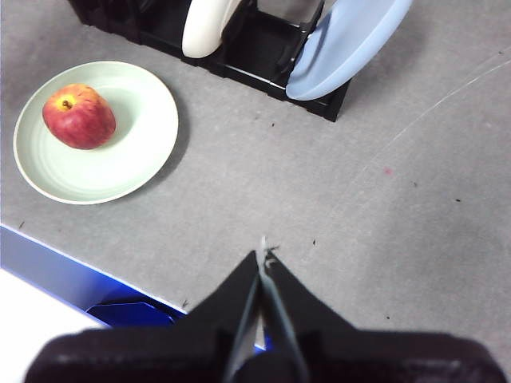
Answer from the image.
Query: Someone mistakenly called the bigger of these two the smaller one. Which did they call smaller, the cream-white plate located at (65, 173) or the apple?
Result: the cream-white plate
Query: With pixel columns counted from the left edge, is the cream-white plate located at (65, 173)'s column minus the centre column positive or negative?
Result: negative
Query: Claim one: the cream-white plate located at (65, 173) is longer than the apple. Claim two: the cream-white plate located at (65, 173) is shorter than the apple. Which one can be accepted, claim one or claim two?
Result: claim one
